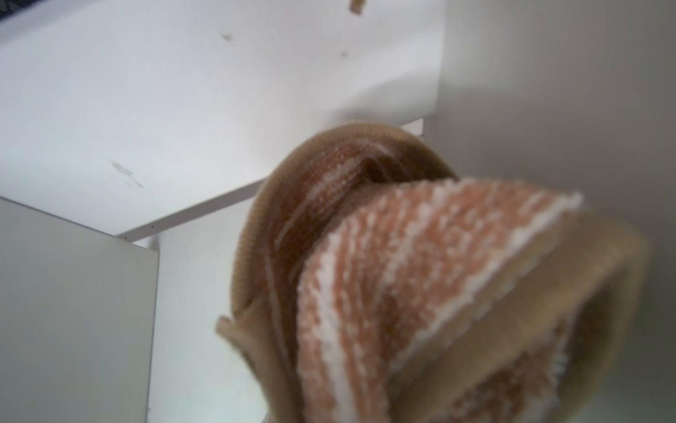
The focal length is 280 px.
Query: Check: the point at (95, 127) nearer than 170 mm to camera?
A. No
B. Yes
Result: B
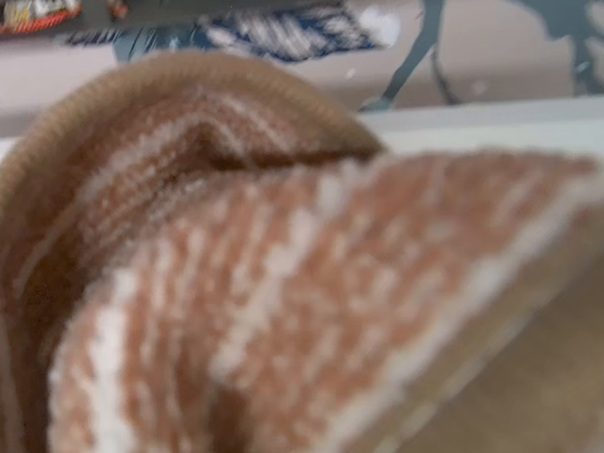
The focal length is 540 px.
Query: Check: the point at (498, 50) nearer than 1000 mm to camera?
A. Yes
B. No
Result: A
